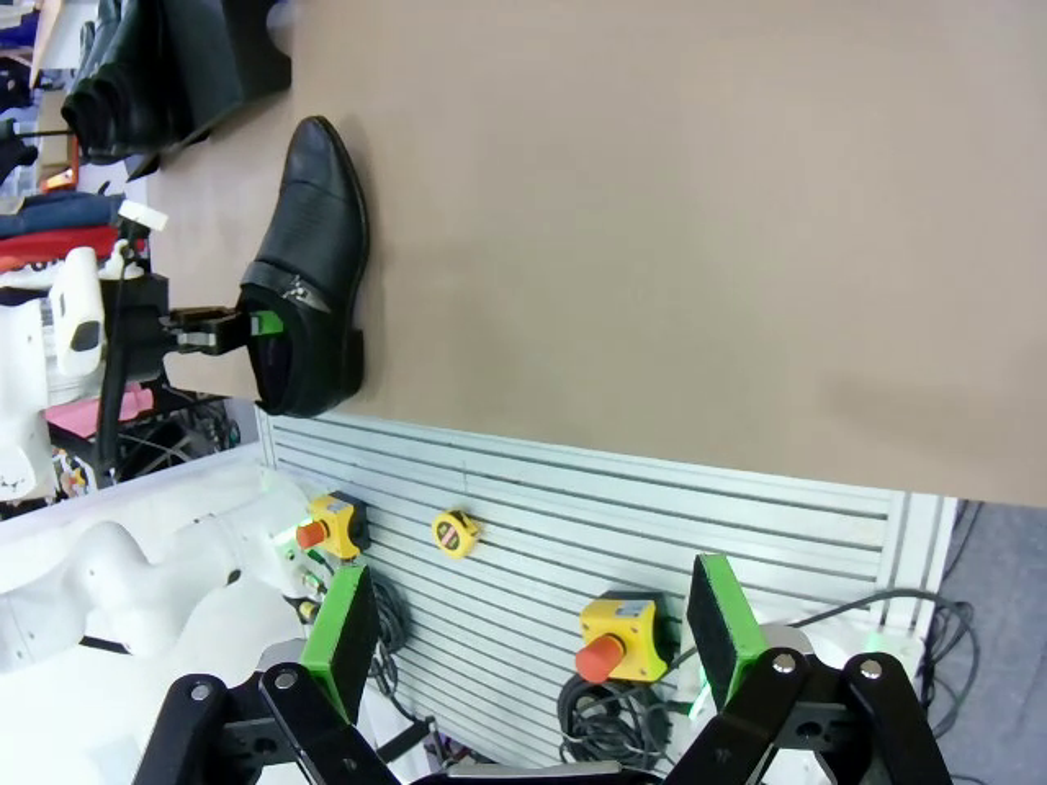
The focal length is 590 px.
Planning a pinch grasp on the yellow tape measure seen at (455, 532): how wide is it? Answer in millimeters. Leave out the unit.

59

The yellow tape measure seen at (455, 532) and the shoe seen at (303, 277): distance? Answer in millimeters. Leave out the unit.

378

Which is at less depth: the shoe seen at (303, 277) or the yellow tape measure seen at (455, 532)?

shoe

